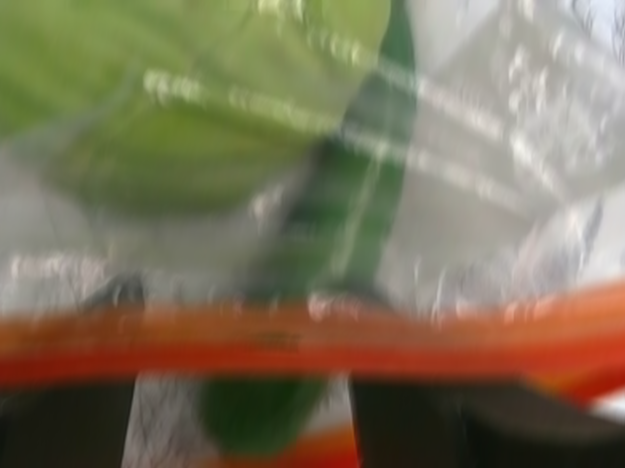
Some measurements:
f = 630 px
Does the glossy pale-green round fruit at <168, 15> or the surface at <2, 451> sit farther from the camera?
glossy pale-green round fruit at <168, 15>

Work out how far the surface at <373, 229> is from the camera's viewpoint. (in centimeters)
17.2

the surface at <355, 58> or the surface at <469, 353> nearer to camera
surface at <469, 353>

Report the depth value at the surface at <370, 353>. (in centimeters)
10.4

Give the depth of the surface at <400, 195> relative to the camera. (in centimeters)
17.3

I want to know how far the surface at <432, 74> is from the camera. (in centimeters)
17.7

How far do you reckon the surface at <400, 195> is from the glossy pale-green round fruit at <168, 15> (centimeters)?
8.3

